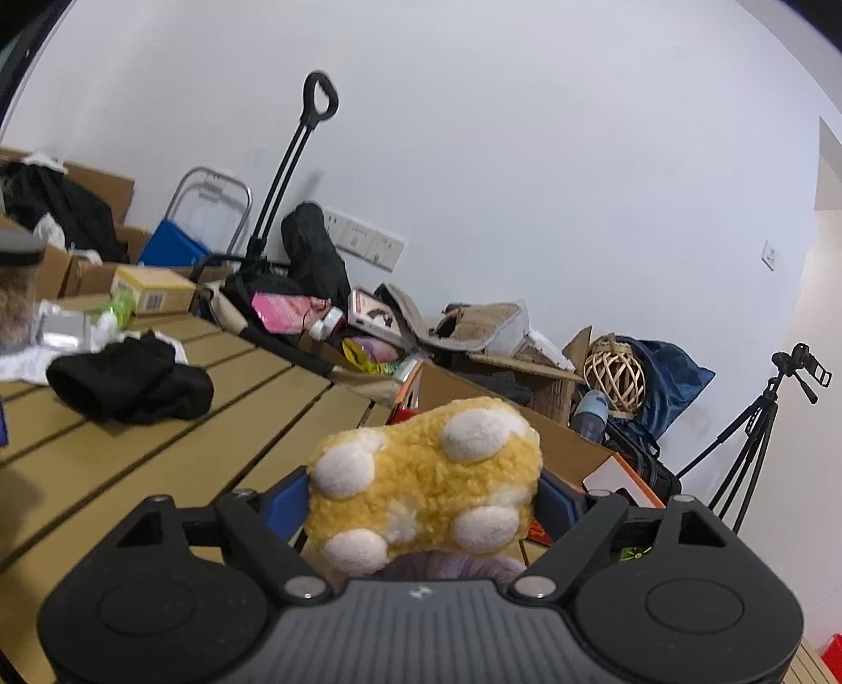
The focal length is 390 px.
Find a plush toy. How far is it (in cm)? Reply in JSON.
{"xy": [448, 478], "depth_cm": 11.9}
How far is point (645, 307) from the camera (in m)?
1.065
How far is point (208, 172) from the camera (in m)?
0.971
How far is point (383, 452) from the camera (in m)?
0.128
